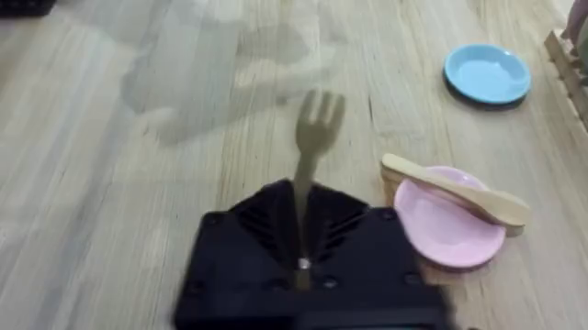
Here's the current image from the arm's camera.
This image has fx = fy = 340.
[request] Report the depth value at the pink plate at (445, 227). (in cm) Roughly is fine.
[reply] Depth: 25 centimeters.
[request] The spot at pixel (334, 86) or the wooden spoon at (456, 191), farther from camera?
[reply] The spot at pixel (334, 86).
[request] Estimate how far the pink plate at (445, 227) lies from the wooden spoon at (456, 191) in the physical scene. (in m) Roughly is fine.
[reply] Straight line: 0.03 meters.
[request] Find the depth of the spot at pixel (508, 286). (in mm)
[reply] I'd estimate 230 millimeters.
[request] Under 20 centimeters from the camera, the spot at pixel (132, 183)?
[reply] No
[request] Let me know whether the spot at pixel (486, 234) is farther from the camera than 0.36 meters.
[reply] No
